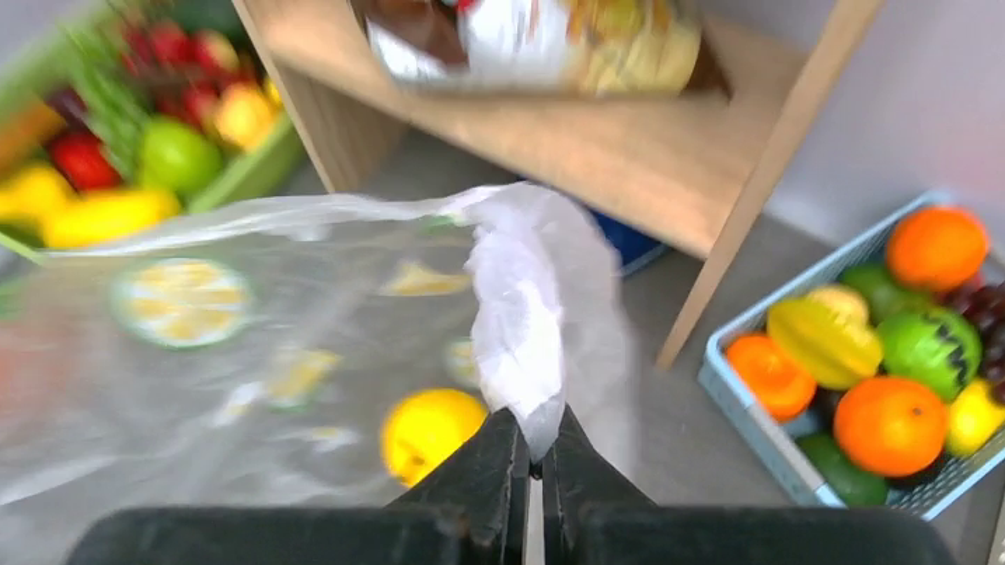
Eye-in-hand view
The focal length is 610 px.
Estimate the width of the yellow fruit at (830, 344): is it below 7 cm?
Yes

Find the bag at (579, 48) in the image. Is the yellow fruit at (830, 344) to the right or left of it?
Right

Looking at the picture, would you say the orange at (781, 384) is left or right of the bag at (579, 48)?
Right

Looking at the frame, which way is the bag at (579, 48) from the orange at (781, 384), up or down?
Up

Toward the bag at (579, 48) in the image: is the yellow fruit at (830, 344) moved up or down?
Up

